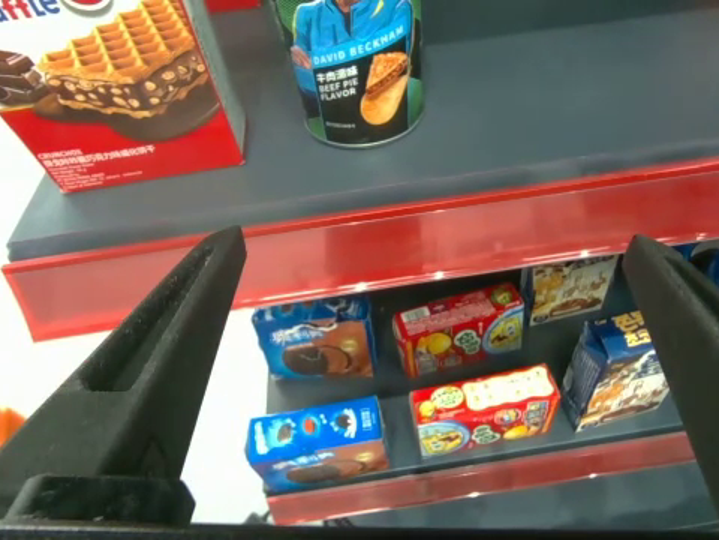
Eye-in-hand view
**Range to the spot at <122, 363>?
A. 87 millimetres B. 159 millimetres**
A.

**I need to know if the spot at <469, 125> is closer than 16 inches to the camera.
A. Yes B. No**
A.

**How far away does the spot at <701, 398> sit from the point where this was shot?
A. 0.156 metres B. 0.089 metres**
B.

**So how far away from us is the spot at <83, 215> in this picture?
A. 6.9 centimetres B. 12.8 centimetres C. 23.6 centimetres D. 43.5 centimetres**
C.

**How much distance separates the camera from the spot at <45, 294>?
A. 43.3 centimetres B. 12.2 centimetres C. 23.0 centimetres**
C.

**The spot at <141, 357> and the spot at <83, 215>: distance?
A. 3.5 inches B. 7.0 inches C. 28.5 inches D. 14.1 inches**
B.

